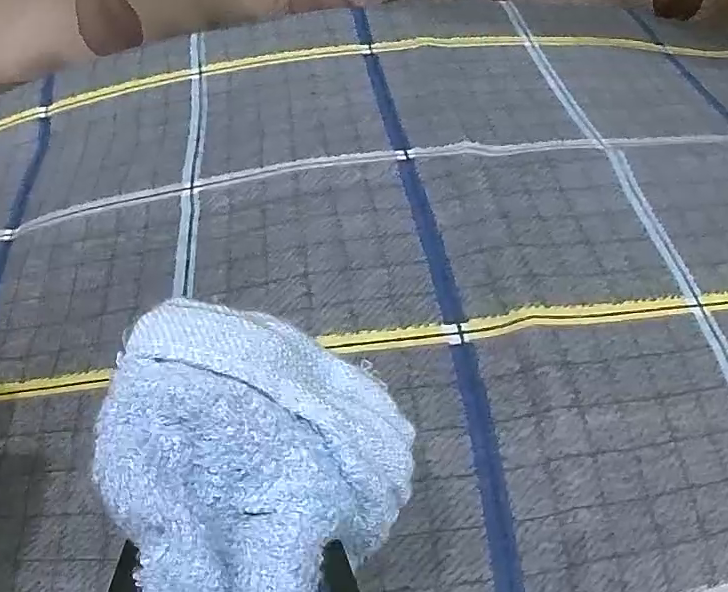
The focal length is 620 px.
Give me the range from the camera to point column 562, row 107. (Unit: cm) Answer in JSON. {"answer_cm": 32.0}
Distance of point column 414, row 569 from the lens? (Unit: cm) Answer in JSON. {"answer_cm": 16.4}
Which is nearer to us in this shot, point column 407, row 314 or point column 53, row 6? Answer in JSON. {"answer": "point column 407, row 314"}
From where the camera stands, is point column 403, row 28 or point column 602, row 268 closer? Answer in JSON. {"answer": "point column 602, row 268"}
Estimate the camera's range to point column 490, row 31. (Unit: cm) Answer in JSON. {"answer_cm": 37.4}
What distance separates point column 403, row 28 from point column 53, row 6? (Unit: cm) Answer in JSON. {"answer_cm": 23.1}
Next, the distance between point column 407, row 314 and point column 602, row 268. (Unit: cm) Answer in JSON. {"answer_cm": 8.5}
